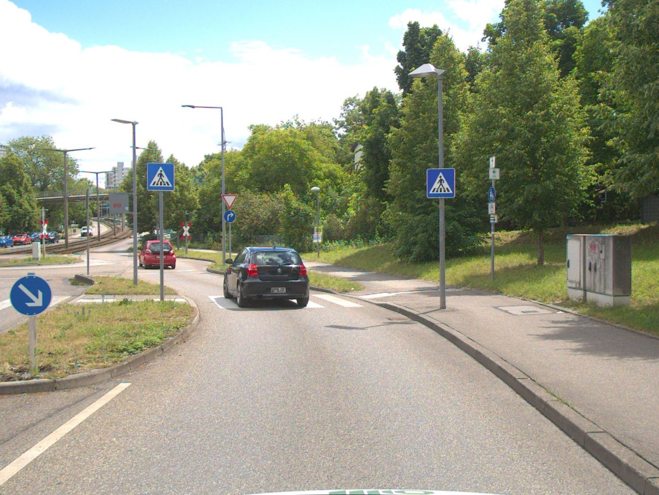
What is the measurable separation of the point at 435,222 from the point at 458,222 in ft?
3.05

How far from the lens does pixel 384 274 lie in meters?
26.5

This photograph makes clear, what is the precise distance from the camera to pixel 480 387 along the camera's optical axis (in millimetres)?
7164

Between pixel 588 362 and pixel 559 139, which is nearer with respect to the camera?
pixel 588 362

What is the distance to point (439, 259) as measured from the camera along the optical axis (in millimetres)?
26790

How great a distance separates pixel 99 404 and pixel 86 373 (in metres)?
1.05

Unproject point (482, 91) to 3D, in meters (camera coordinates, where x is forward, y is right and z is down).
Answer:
(20.66, 4.79, -4.63)

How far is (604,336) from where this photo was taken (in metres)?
9.54

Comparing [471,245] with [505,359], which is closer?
[505,359]

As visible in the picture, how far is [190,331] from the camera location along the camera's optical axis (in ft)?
36.4

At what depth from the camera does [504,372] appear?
305 inches

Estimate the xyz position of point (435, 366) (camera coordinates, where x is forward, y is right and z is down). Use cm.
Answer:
(851, 137, 146)

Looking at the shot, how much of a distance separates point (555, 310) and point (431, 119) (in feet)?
50.4

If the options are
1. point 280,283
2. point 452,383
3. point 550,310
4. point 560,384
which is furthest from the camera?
point 280,283

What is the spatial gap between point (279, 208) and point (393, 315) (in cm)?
3742

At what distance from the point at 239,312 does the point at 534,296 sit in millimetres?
6733

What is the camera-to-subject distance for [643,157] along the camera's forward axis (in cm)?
1113

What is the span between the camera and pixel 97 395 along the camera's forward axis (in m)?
6.64

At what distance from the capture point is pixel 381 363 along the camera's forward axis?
8648 millimetres

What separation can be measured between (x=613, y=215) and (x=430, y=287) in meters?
25.4

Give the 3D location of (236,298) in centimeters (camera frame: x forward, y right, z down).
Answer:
(1829, -254, 134)

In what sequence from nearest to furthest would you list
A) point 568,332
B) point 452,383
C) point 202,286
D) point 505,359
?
point 452,383 < point 505,359 < point 568,332 < point 202,286

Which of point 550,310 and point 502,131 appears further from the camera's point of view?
point 502,131
